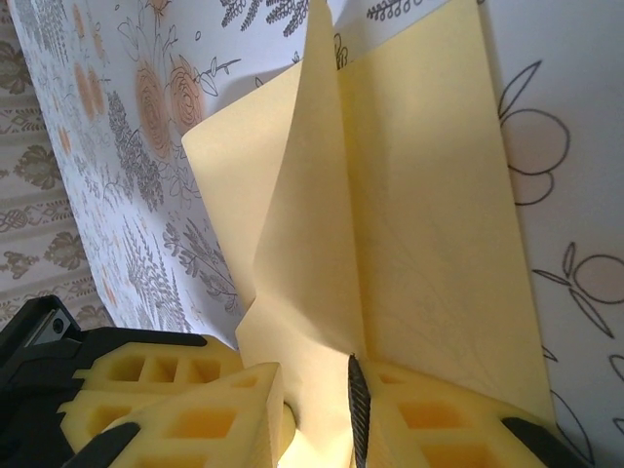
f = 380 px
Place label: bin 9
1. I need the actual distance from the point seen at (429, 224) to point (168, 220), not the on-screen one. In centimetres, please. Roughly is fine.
16 centimetres.
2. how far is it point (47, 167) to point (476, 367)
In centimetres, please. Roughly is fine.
70 centimetres.
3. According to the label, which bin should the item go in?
Bin 9
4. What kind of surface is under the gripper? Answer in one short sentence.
It is a white surface printed with flowers, leaves and fruit-like shapes.
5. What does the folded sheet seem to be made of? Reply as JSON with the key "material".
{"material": "paper"}
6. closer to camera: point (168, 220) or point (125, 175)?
Point (168, 220).
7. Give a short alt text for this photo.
Yellow gripper at a folded yellow sheet
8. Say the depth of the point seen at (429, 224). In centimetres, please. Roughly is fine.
7 centimetres.
